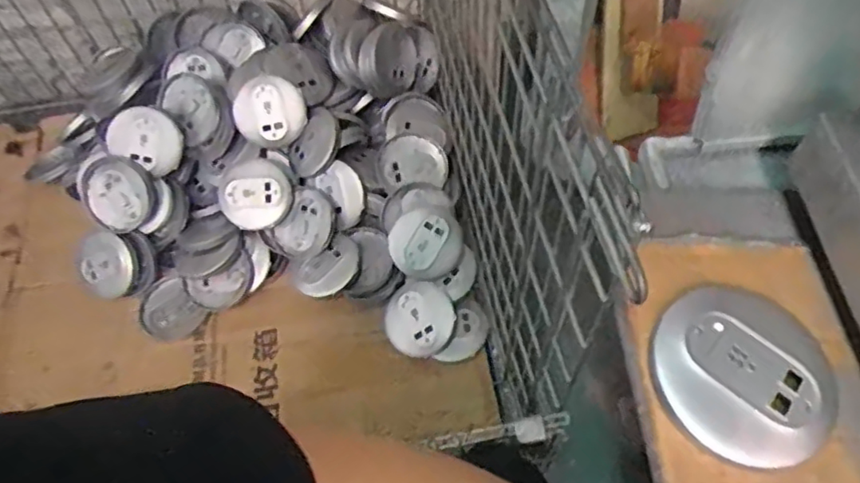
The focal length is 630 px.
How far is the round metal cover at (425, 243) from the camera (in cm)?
112.0
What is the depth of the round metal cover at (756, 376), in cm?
45.4
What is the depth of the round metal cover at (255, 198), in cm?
114.1
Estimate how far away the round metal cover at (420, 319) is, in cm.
111.1
